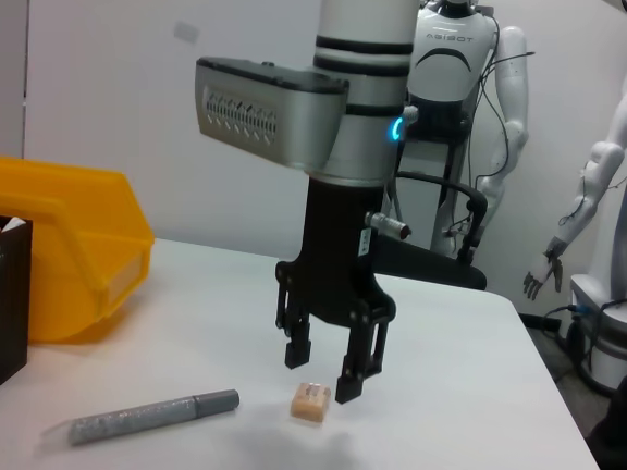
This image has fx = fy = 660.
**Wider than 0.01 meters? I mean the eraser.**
Yes

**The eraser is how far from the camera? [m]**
0.456 meters

